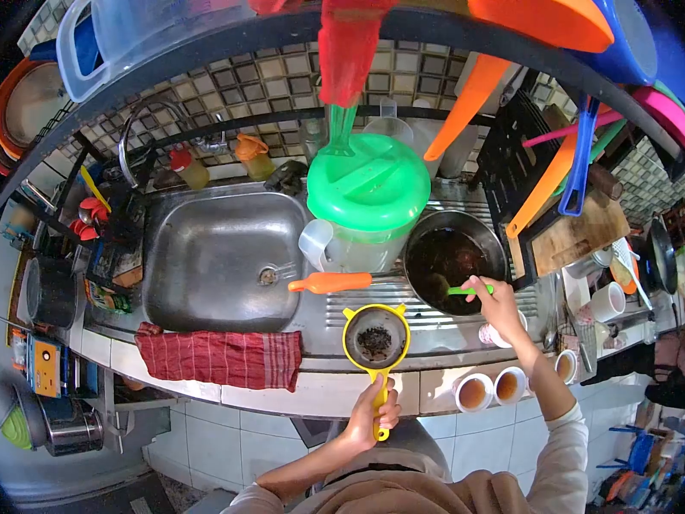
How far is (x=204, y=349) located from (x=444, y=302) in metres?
0.511

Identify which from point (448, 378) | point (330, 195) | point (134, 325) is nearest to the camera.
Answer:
point (330, 195)

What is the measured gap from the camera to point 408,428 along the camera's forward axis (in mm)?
569

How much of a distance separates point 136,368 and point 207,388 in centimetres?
22.5

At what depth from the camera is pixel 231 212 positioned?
73.5 cm

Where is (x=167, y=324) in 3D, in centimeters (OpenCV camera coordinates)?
(-53.7, 20.3, 65.7)

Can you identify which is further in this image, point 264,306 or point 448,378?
point 264,306

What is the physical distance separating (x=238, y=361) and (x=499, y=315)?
0.479m

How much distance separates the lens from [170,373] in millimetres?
466

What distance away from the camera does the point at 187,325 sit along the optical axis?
674 millimetres

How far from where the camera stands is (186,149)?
570mm

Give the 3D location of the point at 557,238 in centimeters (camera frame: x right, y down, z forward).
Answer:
(36.2, -3.5, 33.3)

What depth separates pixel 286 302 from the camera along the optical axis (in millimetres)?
652

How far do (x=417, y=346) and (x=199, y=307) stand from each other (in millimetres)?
604

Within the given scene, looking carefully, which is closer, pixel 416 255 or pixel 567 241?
pixel 567 241

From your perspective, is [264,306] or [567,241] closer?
[567,241]

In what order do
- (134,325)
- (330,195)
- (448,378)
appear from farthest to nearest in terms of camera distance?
(134,325), (448,378), (330,195)

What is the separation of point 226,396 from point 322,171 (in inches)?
18.41

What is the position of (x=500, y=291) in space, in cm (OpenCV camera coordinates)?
(23.6, 5.1, 34.1)

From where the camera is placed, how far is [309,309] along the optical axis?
522mm

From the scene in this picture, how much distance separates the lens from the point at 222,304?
684 mm

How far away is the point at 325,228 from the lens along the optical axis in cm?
29.7

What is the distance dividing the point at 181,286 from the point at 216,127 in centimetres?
47.3
